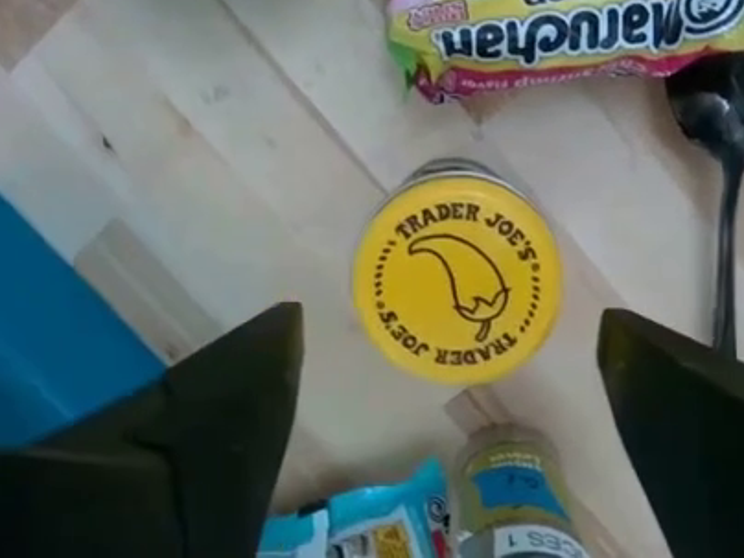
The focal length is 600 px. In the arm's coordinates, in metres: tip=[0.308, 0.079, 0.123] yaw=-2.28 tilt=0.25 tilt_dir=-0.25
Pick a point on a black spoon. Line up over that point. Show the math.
Black spoon: at (728, 135)
Where the gripper would land: (458, 297)
Offset right in the picture: about 0.093 m
Offset up in the picture: about 0.039 m
Picture right, in the arm's axes = (cos(yaw), sin(yaw)) = (cos(-2.28), sin(-2.28)) = (-0.651, -0.759)
Picture up, in the arm's axes = (-sin(yaw), cos(yaw)) = (0.759, -0.651)
Move = offset right * picture right + offset up * picture up = 0.093 * (-0.651, -0.759) + 0.039 * (0.759, -0.651) = (-0.031, -0.096) m
New position = tip + move = (0.308, 0.079) + (-0.031, -0.096) = (0.277, -0.017) m
Distance to move = sqrt((-0.031)^2 + (-0.096)^2) = 0.101 m
Already lined up (within 0.02 m)? 0.101 >= 0.02, so no
